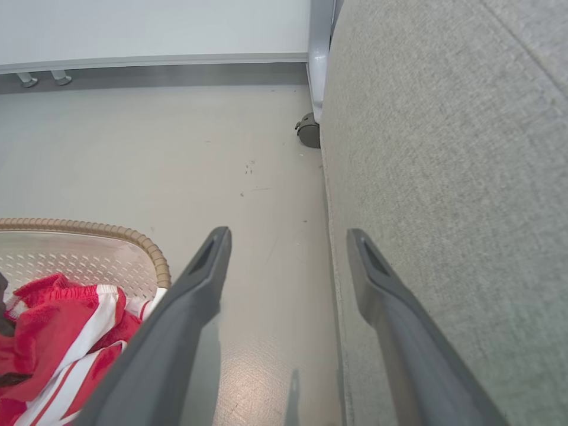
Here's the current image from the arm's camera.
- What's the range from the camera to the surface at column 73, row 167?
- about 51.0 cm
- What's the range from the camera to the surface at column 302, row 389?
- about 32.2 cm
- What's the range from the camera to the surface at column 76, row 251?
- about 29.2 cm
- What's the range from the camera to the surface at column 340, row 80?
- about 26.2 cm
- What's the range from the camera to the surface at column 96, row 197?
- about 47.1 cm
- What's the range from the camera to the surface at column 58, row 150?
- about 53.5 cm
